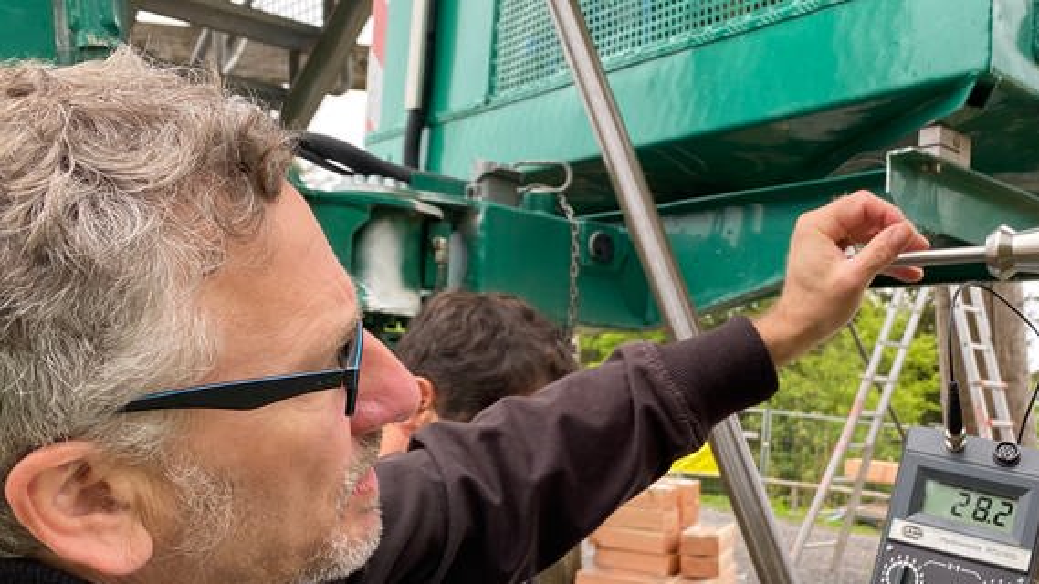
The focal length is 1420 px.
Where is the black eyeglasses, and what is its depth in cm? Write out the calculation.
Location: (262, 387)
Edge pixels: (117, 411), (358, 371)
Apparent span = sqrt((358 - 117)**2 + (411 - 371)**2) = 244 px
True span ~ 13.0 cm
Distance = focal length * true span / apparent span = 1420 * 13.0 / 244 = 75.7 cm
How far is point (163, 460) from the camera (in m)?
0.740
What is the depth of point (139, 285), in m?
0.718
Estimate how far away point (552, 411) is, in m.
1.019
